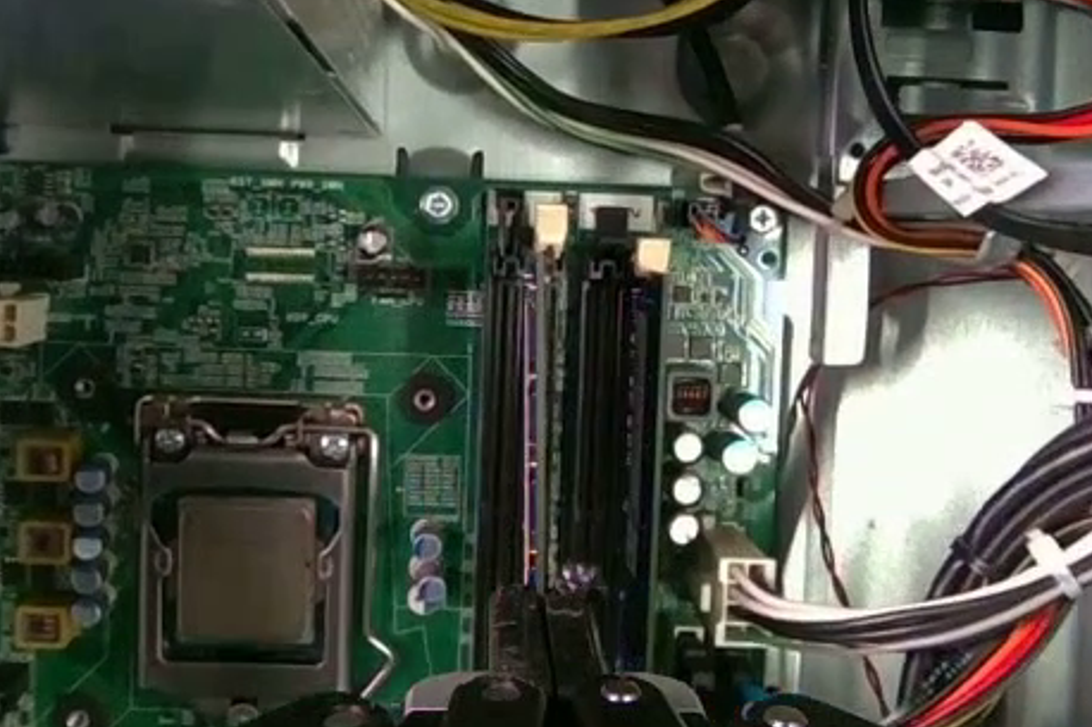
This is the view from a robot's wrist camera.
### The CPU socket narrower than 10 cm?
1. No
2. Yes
2.

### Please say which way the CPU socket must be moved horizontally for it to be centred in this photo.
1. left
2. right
2.

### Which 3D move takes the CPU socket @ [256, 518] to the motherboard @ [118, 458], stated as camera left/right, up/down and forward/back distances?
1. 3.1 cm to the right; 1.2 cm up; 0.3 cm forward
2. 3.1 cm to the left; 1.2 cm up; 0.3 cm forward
2.

